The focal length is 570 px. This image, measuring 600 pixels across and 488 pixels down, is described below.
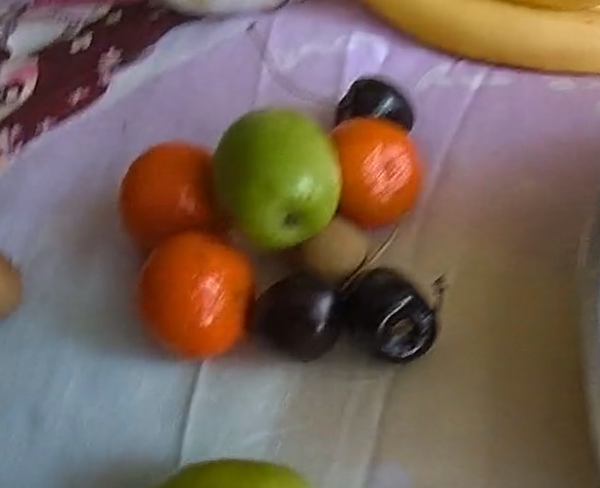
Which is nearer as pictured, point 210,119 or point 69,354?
point 69,354

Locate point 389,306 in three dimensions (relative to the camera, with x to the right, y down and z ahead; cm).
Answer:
(2.4, 1.7, 15.3)

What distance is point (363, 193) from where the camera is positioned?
7.18 inches

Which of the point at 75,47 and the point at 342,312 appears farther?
the point at 75,47

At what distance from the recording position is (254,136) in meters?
0.160

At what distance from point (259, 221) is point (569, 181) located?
0.415ft

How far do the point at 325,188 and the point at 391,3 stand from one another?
147mm

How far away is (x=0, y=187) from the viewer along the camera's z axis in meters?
0.229

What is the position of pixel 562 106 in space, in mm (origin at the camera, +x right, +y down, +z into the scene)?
(117, -67, 232)

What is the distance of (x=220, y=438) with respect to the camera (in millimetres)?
151

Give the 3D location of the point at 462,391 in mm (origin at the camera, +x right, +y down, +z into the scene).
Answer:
(47, 41, 154)

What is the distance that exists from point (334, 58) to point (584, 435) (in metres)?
0.191

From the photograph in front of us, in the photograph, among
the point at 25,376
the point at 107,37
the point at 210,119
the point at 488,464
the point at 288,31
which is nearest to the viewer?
the point at 488,464

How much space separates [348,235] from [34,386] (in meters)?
0.112

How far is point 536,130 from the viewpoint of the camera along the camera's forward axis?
0.221 metres

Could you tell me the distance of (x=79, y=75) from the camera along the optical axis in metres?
0.275

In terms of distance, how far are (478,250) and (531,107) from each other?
0.294 ft

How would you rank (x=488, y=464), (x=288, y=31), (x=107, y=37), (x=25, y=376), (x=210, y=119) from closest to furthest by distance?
(x=488, y=464)
(x=25, y=376)
(x=210, y=119)
(x=288, y=31)
(x=107, y=37)

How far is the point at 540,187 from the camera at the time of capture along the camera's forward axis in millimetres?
201

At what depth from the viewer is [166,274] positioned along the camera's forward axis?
0.155 meters

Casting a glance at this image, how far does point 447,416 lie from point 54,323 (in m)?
0.132

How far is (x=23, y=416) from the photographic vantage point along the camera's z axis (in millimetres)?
158

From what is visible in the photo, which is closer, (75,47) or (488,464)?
(488,464)
